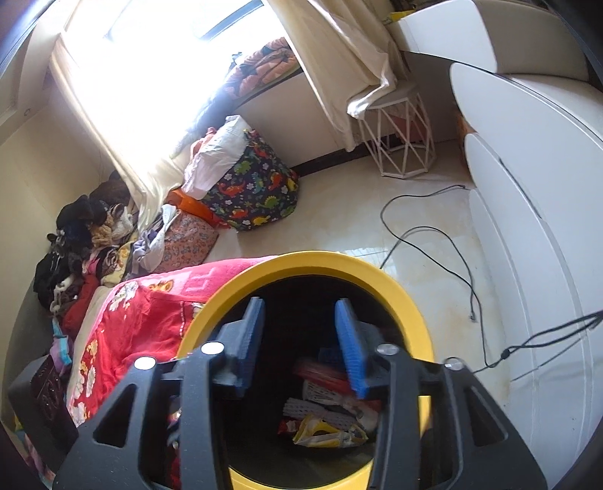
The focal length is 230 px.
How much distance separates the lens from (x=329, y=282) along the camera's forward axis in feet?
0.836

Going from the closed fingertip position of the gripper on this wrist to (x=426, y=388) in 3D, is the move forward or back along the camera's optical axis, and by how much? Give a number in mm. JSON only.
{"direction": "back", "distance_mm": 69}

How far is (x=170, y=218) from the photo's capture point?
1.400 meters

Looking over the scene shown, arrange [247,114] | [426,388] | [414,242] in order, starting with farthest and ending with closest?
1. [247,114]
2. [414,242]
3. [426,388]

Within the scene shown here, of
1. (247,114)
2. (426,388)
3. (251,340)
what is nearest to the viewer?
(426,388)

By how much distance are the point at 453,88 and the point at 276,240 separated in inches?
42.38

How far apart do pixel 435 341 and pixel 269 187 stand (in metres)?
1.049

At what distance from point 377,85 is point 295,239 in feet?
2.868

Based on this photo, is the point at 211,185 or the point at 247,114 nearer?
the point at 211,185

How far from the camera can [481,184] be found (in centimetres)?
46.1

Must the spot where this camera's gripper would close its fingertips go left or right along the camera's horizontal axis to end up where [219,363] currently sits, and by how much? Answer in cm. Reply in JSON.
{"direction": "left", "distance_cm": 3.0}

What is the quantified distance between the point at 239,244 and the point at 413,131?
1.172 meters

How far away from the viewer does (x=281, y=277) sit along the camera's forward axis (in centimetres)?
27.3

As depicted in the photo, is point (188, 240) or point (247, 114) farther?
point (188, 240)

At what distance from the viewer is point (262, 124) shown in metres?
1.261

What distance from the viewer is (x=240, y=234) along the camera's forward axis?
4.858 ft

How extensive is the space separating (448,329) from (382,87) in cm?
90.9

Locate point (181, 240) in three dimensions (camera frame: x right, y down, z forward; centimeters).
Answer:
(-78.3, -5.0, 138.0)

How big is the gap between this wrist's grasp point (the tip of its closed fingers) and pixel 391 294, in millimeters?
99

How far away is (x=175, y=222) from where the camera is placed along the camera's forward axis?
140.4 centimetres

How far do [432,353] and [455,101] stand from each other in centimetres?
126.5

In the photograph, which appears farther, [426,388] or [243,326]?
[243,326]

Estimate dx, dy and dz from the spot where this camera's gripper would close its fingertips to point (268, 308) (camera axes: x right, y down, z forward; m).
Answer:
(-0.042, 0.041, 0.160)

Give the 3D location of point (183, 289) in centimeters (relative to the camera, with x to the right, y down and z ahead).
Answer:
(-22.6, 8.0, 40.4)

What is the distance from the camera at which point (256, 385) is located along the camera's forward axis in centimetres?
30.2

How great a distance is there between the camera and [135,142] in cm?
132.4

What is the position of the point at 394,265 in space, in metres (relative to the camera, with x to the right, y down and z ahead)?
(0.340, 0.065, 0.783)
